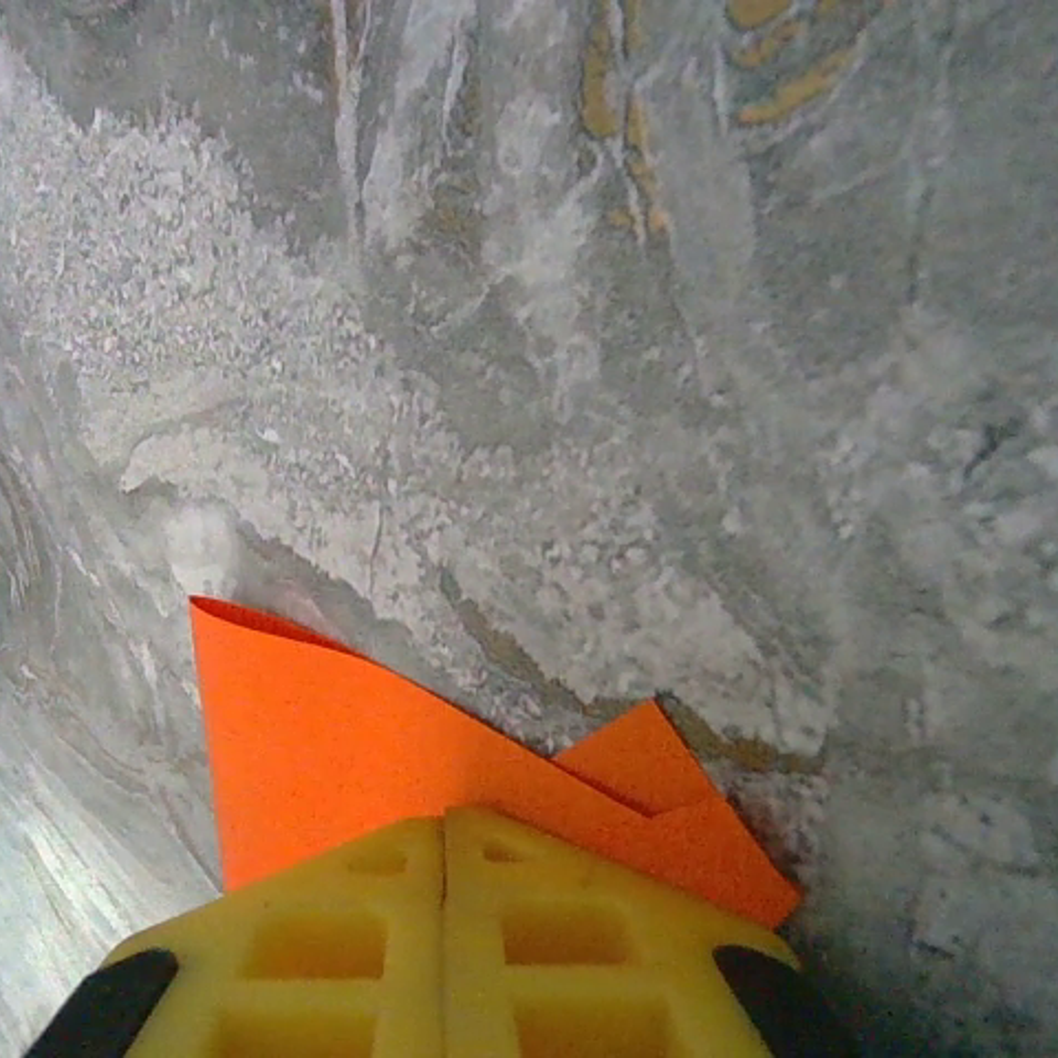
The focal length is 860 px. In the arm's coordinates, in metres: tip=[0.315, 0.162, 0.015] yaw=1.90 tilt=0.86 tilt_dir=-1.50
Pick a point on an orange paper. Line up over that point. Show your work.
Orange paper: at (329, 748)
Going straight down, the gripper lands at: (468, 844)
Gap right in the picture ≈ -0.024 m
Gap up in the picture ≈ 0.003 m
Picture right, in the arm's axes = (cos(yaw), sin(yaw)) = (cos(1.90), sin(1.90)) = (-0.323, 0.946)
Picture up, in the arm's axes = (-sin(yaw), cos(yaw)) = (-0.946, -0.323)
Move = gap right × picture right + gap up × picture up = -0.024 × (-0.323, 0.946) + 0.003 × (-0.946, -0.323) = (0.005, -0.024) m
New position = tip + move = (0.315, 0.162) + (0.005, -0.024) = (0.320, 0.138) m
Length of the move = √(0.005² + (-0.024)²) = 0.025 m
Lined up before the move (within 0.02 m)? 0.025 ≥ 0.02, so no
